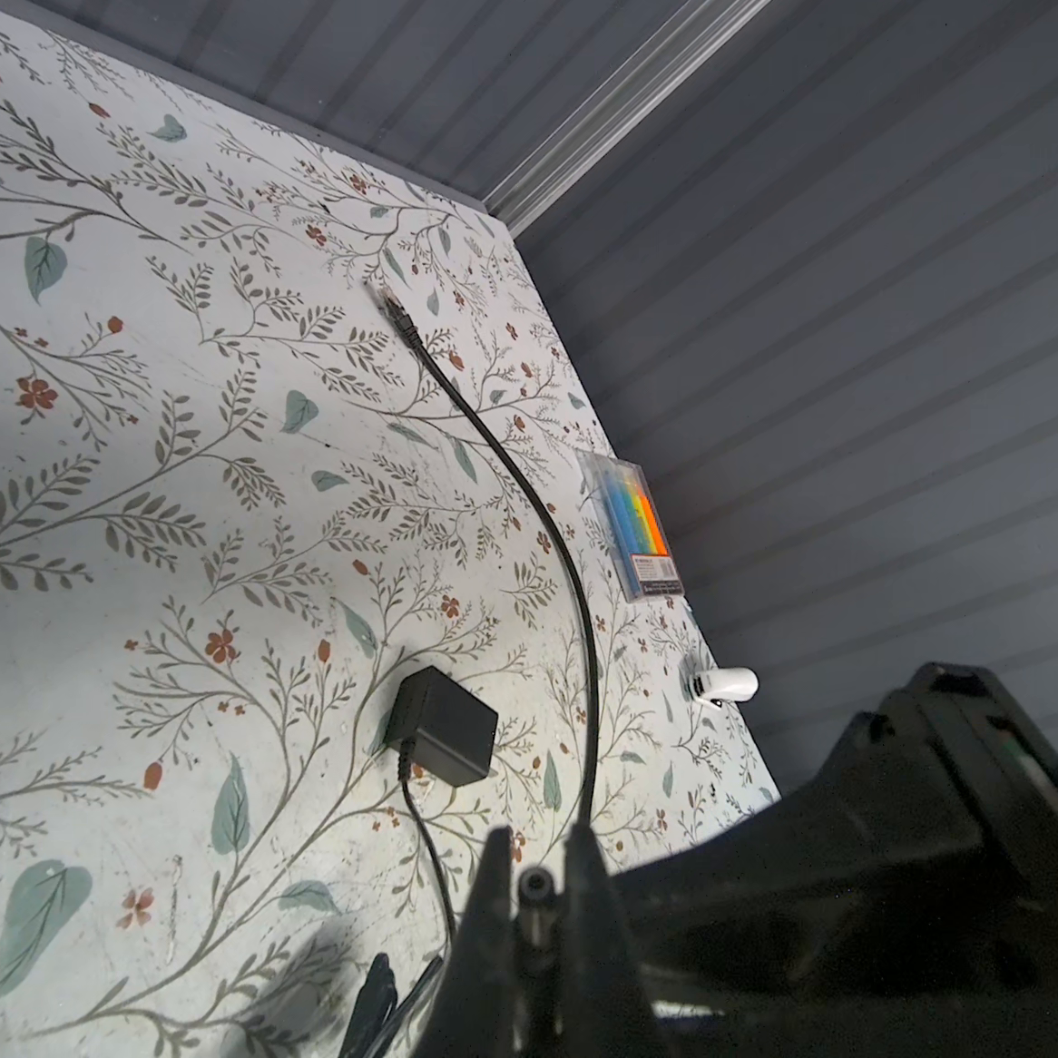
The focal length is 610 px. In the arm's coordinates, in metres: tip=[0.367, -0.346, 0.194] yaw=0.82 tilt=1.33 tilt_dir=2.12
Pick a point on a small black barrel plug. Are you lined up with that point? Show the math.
Small black barrel plug: pixel (533, 887)
Where the gripper would land if it went straight down: (91, 994)
Gap right in the image ≈ -0.003 m
Gap up in the image ≈ -0.004 m
Image right, in the arm's axes = (cos(yaw), sin(yaw)) = (cos(0.82), sin(0.82)) = (0.682, 0.731)
Image up, in the arm's axes = (-sin(yaw), cos(yaw)) = (-0.731, 0.682)
Move = gap right × image right + gap up × image up = -0.003 × (0.682, 0.731) + (-0.004) × (-0.731, 0.682) = (0.001, -0.005) m
New position = tip + move = (0.367, -0.346) + (0.001, -0.005) = (0.368, -0.351) m
Length of the move = √(0.001² + (-0.005)²) = 0.005 m
Lined up (within 0.02 m)? 0.005 < 0.02, so yes
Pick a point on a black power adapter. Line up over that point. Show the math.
Black power adapter: pixel (443, 738)
Where the gripper would land if it went straight down: (91, 994)
Gap right in the image ≈ 0.101 m
Gap up in the image ≈ 0.097 m
Image right, in the arm's axes = (cos(yaw), sin(yaw)) = (cos(0.82), sin(0.82)) = (0.682, 0.731)
Image up, in the arm's axes = (-sin(yaw), cos(yaw)) = (-0.731, 0.682)
Move = gap right × image right + gap up × image up = 0.101 × (0.682, 0.731) + 0.097 × (-0.731, 0.682) = (-0.002, 0.140) m
New position = tip + move = (0.367, -0.346) + (-0.002, 0.140) = (0.365, -0.206) m
Length of the move = √((-0.002)² + 0.140²) = 0.140 m
Lined up before moving (within 0.02 m)? 0.140 ≥ 0.02, so no
